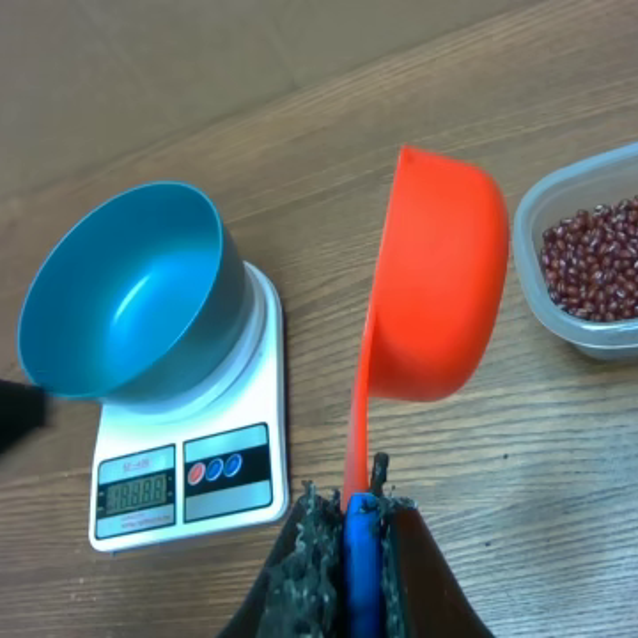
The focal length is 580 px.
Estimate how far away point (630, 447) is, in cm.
32.5
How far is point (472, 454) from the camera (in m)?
0.35
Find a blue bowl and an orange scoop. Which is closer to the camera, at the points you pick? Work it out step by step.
Blue bowl: pixel (133, 312), depth: about 46.3 cm
Orange scoop: pixel (443, 247), depth: about 11.6 cm
Compare the depths: 11.6 < 46.3
Closer to the camera: orange scoop
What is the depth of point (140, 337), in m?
0.45
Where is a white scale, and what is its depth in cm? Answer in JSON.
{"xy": [188, 459], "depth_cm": 39.9}
